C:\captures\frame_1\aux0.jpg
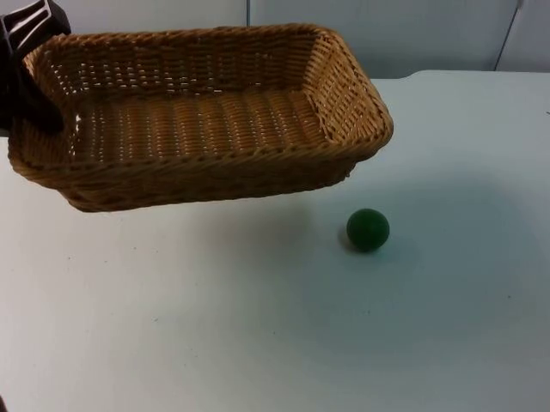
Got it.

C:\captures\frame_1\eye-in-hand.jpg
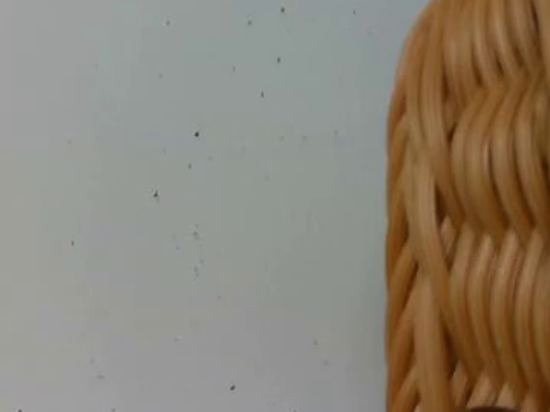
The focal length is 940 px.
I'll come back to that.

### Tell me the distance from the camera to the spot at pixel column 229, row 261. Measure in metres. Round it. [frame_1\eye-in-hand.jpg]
0.27 m

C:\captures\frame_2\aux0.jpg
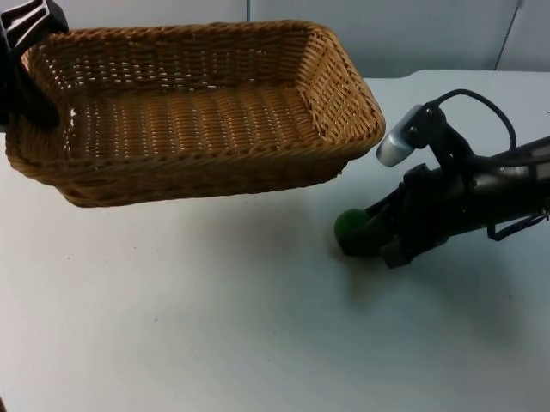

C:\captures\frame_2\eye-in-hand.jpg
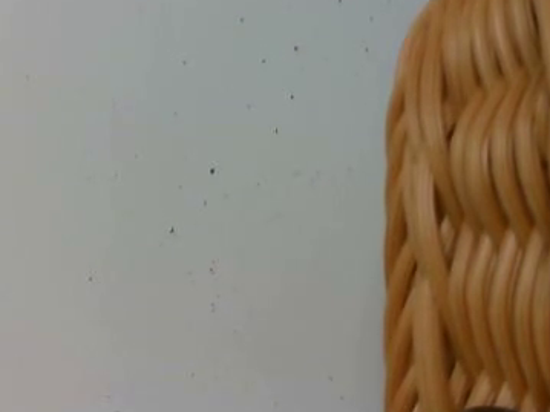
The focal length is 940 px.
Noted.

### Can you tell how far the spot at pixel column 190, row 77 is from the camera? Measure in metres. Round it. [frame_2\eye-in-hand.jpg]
0.27 m

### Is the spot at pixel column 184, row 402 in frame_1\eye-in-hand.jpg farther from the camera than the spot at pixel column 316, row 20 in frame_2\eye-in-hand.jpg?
no

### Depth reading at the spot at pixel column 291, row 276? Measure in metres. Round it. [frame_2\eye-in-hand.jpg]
0.28 m

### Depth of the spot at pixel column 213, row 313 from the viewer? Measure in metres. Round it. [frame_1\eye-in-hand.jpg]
0.26 m

